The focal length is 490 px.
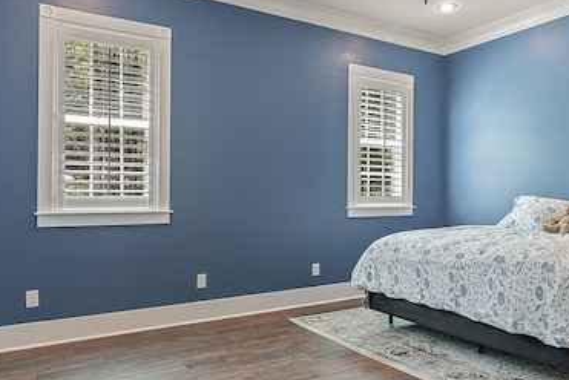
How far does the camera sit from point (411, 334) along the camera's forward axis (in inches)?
140

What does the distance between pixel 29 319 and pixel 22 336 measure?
117 mm

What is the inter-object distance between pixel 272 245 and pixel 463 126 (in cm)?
268

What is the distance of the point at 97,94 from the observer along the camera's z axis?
3775mm

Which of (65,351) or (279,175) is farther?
(279,175)

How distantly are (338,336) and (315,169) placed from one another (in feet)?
5.69

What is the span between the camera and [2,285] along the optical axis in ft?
11.5

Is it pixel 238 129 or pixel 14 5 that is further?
pixel 238 129

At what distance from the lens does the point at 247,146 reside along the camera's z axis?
14.4 ft

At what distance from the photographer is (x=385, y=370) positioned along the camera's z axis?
9.52 feet

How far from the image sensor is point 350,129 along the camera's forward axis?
4.95m

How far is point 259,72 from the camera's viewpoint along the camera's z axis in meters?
4.45

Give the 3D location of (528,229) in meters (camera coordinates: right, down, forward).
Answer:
(2.04, 0.33, 3.87)

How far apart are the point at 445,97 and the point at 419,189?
1173mm

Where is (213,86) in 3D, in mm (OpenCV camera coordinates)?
(-581, -877, 4223)

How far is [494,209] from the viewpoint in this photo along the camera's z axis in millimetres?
5034

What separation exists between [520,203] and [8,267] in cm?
413

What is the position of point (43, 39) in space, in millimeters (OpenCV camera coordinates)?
(-1668, -1058, 3619)

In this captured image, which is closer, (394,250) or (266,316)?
(394,250)

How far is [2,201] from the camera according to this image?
139 inches

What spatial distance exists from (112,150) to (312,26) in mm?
2233
